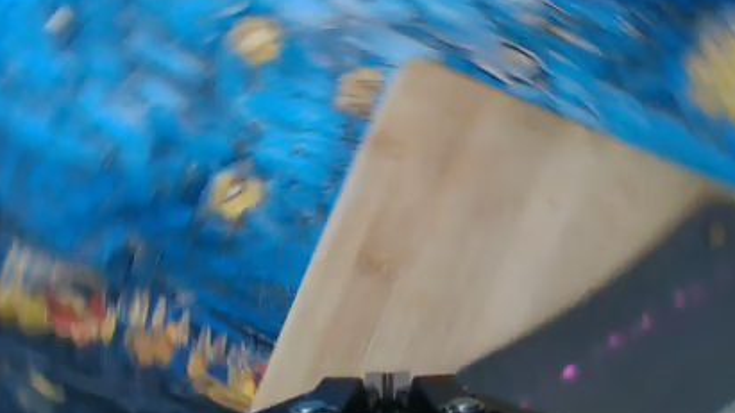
Operator: Less than 18 cm between the lens and pixel [458, 210]?
Robot: No.
Operator: Less than 20 cm between the lens and pixel [33, 124]?
Robot: No.
Operator: Less than 60 cm between the lens and pixel [172, 181]?
Robot: Yes.
Operator: Less than 22 cm between the lens and pixel [730, 392]?
Robot: No.
Operator: Less than 30 cm between the lens and pixel [294, 92]?
Robot: No.
Operator: Less than 90 cm between the lens and pixel [63, 197]?
Robot: Yes.
